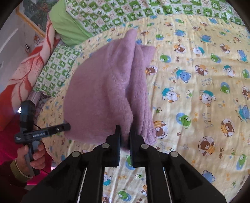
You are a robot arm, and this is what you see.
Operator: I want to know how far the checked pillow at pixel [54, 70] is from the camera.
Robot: around 44.4 centimetres
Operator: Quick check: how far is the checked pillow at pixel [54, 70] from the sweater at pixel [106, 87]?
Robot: around 50.7 centimetres
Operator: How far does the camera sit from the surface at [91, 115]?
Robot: around 17.3 centimetres
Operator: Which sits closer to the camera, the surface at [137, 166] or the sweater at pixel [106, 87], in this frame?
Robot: the surface at [137, 166]
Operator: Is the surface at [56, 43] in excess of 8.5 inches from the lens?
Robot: yes
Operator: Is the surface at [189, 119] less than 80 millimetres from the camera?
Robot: no
